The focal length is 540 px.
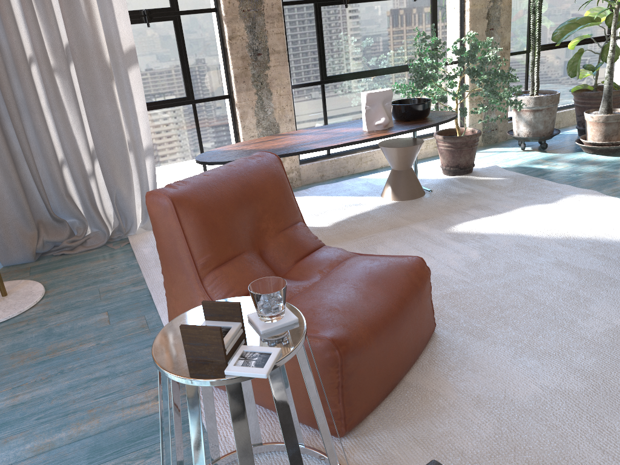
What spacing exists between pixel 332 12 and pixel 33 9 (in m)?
2.18

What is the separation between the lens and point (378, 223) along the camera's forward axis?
11.5ft

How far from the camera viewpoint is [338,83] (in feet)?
14.8

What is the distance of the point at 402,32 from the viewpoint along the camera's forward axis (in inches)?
182

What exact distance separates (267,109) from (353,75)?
842mm

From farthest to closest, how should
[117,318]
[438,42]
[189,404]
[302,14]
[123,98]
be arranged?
[302,14]
[438,42]
[123,98]
[117,318]
[189,404]

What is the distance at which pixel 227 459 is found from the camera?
1.68 m

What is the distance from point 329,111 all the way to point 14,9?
7.77 feet

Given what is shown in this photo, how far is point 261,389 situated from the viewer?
1833 millimetres

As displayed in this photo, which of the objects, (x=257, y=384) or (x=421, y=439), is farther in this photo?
(x=257, y=384)

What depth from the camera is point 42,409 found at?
2.05m

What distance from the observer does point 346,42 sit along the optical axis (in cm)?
444

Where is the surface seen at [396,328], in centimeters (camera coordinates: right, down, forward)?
(31, 34, 189)

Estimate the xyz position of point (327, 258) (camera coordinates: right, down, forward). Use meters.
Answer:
(0.07, 0.11, 2.19)

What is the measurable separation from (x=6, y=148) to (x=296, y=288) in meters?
2.41

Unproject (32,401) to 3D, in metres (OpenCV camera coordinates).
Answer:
(-1.09, 0.66, 2.10)

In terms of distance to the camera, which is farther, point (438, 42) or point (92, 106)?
point (438, 42)

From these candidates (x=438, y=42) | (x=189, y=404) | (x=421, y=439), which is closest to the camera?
(x=189, y=404)

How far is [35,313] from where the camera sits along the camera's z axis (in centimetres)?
281

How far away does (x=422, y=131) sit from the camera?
5015mm

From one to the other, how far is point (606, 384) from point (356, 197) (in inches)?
97.3

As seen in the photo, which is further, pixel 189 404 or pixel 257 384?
pixel 257 384

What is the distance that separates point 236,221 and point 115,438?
874 millimetres
